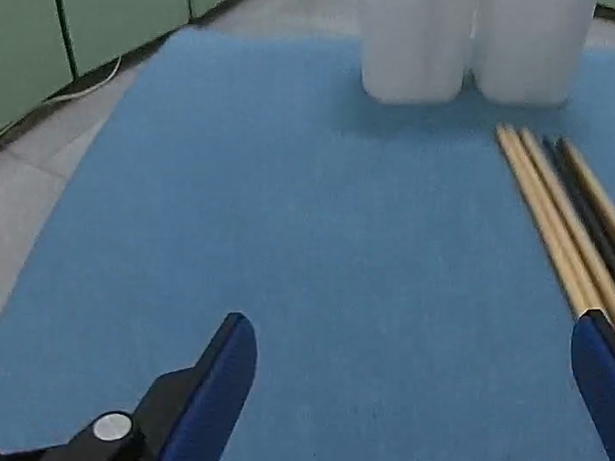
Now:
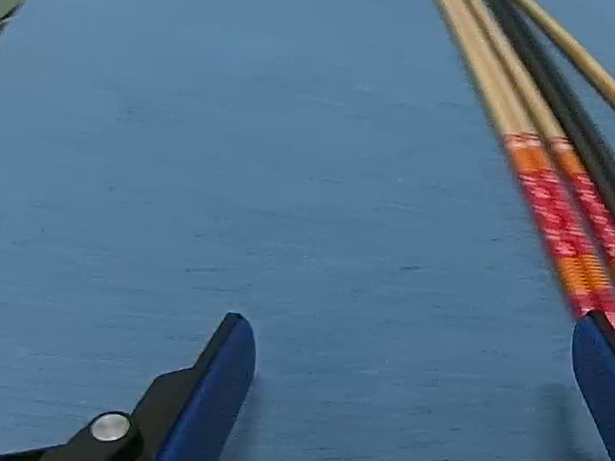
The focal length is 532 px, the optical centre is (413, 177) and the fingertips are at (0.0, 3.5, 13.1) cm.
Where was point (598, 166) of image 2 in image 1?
out of view
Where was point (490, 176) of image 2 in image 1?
[556, 340]
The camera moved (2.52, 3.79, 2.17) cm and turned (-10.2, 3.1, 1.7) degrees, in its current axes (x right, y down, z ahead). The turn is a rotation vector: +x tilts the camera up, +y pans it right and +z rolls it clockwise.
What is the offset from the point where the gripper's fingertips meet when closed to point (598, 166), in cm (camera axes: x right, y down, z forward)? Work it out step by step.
In image 1: out of view, so can't triangulate
Depth ~ 18.1 cm
Right of the camera ~ 6.6 cm
Down from the camera ~ -0.4 cm
From the fingertips = (right, down, depth) - fingertips = (6.6, -0.4, 18.1) - (0.0, 3.5, 13.1) = (6.6, -3.9, 5.0) cm
Between the fingers? no
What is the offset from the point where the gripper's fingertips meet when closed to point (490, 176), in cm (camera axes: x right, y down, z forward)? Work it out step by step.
In image 1: (556, 340)
Lens distortion: too large to triangulate
Depth ~ 18.0 cm
Right of the camera = (x - centre x) * depth / focal length = (490 - 413) * 18.0 / 532 = 2.6 cm
Down from the camera = (y - centre y) * depth / focal length = (176 - 177) * 18.0 / 532 = 0.0 cm
From the fingertips = (right, down, depth) - fingertips = (2.6, 0.0, 18.0) - (0.0, 3.5, 13.1) = (2.6, -3.5, 4.9) cm
Between the fingers? no
